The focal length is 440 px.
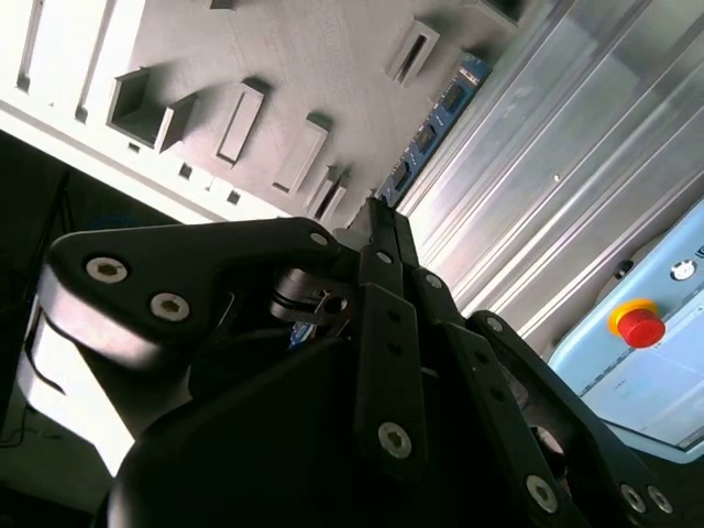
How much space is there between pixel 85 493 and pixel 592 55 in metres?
2.32

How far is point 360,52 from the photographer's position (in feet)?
0.91

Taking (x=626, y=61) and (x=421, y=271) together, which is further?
(x=626, y=61)

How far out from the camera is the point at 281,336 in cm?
11.0

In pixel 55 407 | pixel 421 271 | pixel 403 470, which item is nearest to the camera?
pixel 403 470

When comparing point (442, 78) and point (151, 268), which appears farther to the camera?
point (442, 78)

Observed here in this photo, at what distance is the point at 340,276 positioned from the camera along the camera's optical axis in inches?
4.56

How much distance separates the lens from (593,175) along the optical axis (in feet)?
1.05

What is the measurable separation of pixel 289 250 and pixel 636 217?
1.084 ft

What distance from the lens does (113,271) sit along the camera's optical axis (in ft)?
0.25

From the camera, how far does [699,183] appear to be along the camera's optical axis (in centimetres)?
31.9

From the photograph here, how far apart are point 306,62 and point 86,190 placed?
1146 mm

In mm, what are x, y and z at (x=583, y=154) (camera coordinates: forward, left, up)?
(312, -168, 76)

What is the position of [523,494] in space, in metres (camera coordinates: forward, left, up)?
(0.066, -0.026, -0.036)

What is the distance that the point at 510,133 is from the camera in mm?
305

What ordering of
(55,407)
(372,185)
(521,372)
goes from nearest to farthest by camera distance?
(55,407), (521,372), (372,185)

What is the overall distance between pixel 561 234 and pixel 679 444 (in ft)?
0.89

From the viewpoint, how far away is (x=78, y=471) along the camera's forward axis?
176.9 centimetres

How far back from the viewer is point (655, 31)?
0.27 meters

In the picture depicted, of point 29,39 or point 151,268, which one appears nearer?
point 151,268

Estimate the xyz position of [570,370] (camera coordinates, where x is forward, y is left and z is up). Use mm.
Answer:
(362, -183, -92)

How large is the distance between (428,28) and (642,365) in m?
0.32

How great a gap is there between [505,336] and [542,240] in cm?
25.4
